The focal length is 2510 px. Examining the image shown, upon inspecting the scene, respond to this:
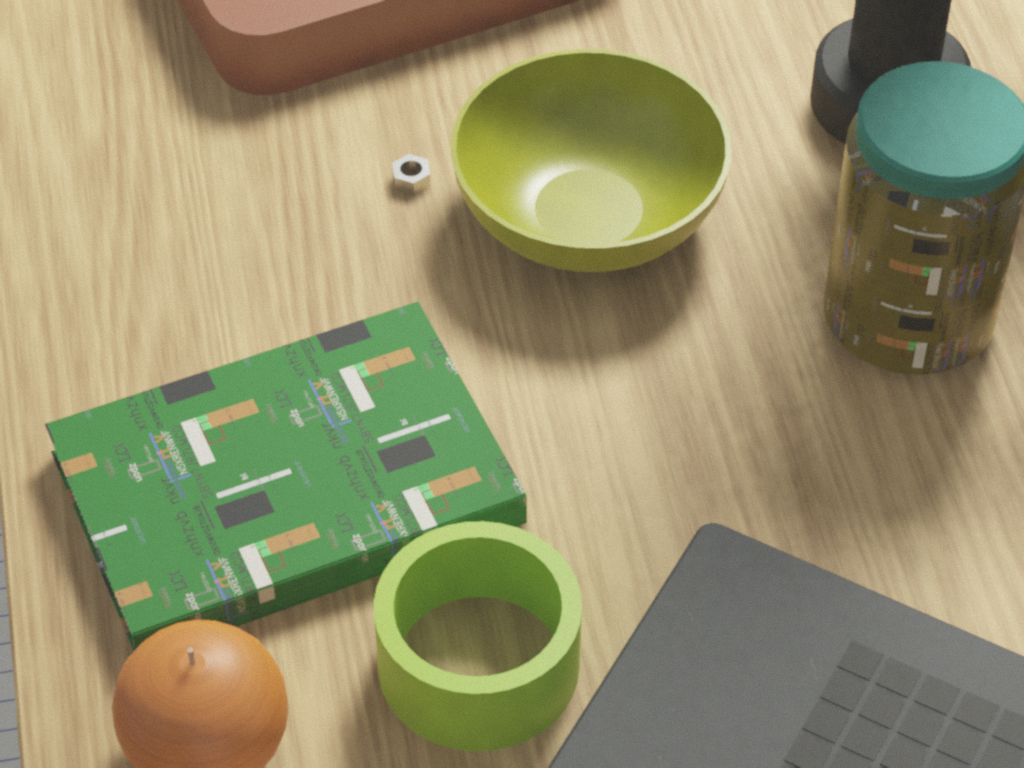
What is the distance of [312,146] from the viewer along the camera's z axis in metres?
1.384

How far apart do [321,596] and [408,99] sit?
339 mm

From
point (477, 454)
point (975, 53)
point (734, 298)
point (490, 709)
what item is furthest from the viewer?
point (975, 53)

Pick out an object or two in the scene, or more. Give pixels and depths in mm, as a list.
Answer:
- book (281, 474): 1210 mm
- nut (411, 167): 1367 mm

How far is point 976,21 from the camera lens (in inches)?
57.02

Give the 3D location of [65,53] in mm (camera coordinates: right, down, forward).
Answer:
(-254, -188, 1432)

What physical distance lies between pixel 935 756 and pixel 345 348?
1.172ft

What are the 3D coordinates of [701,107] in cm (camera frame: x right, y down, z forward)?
(10.1, -14.7, 134.0)

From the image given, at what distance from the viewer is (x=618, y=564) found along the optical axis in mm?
1204

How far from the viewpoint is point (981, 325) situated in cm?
125.9

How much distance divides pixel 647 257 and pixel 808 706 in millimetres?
265

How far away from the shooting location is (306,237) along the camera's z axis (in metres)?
1.340

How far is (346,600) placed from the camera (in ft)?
3.905

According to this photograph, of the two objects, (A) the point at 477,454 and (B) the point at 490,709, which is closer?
(B) the point at 490,709

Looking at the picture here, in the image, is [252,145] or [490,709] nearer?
[490,709]

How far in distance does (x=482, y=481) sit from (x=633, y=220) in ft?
0.677

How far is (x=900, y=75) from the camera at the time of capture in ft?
3.979

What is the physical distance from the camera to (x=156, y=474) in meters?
1.210
